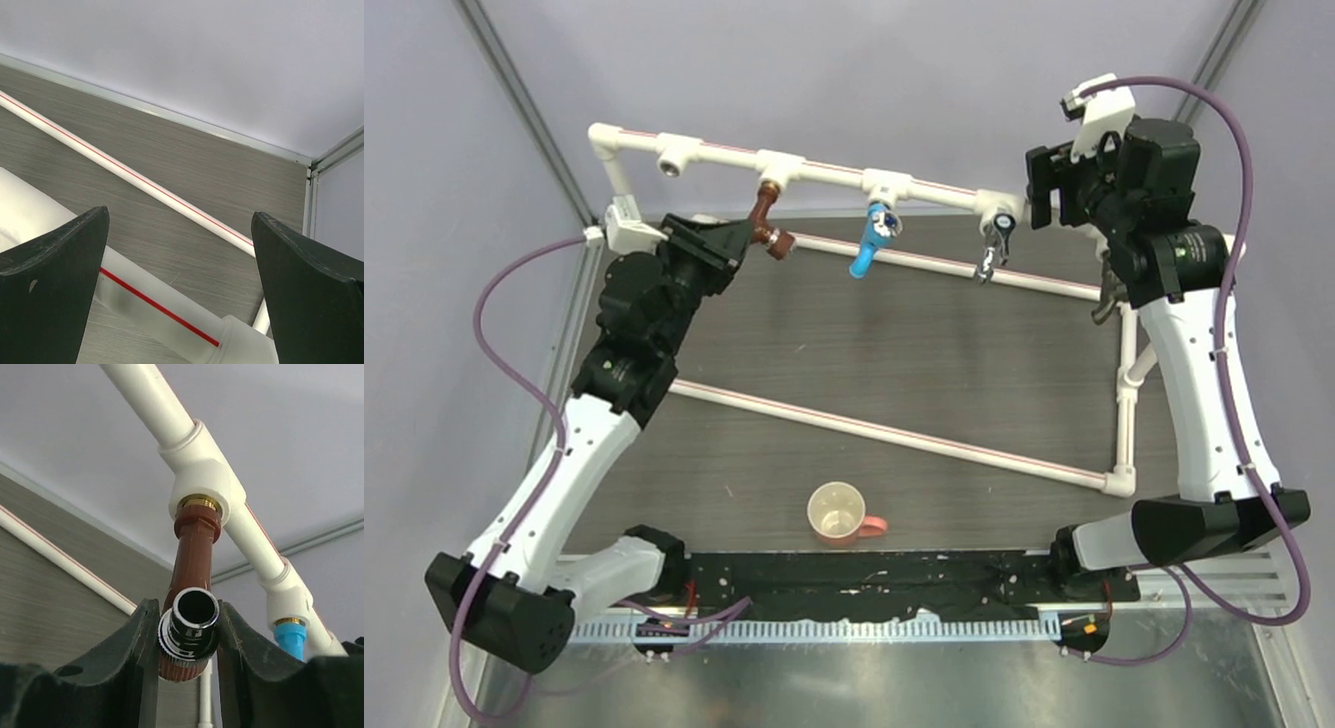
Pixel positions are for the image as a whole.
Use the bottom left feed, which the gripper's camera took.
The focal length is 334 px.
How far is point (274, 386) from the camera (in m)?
0.516
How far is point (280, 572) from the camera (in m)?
0.283
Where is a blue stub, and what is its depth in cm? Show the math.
Pixel: (290, 638)
Endpoints: (274, 637), (305, 642)
Size in the image = √((305 - 274)² + (642 - 637)²) = 31 px
True size ≈ 2.6 cm
Distance from the camera = focal length · true size / size in the image = 334 · 2.6 / 31 = 28.0 cm
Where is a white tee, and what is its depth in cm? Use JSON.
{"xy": [203, 469], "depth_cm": 20.1}
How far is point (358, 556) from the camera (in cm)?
86.1
